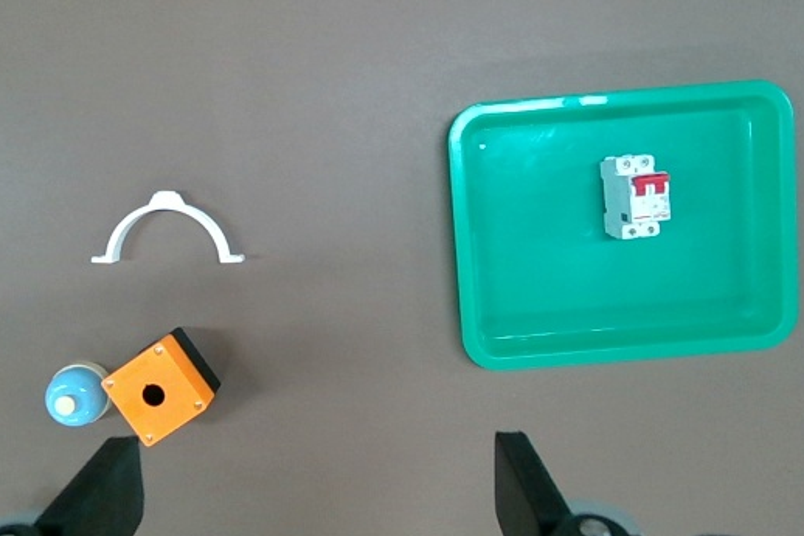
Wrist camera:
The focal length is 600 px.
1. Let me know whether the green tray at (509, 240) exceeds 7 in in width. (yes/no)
Yes
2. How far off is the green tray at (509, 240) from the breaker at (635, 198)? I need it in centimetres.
13 cm
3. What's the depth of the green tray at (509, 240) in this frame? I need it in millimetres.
615 mm
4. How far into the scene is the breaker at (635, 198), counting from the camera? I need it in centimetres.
54 cm
